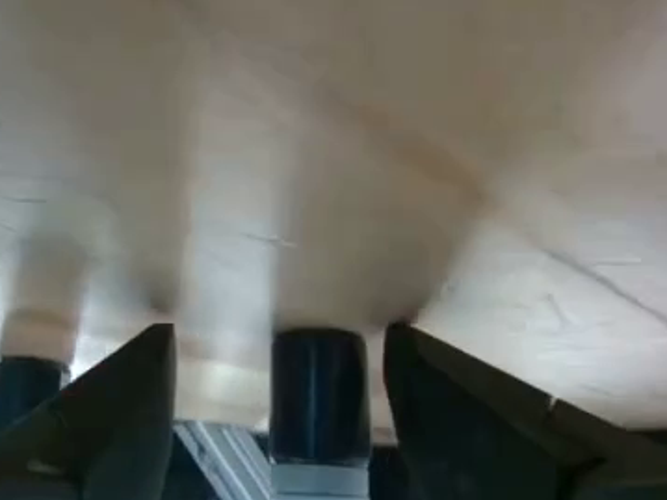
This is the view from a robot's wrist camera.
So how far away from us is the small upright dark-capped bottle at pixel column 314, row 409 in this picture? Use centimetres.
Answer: 10.8 centimetres
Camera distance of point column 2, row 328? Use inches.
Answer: 4.4 inches
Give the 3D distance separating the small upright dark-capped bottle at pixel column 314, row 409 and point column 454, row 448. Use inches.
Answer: 1.1 inches
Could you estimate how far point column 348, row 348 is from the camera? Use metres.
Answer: 0.113 metres
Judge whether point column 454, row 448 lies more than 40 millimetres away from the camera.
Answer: yes
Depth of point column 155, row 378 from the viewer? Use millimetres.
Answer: 81 millimetres
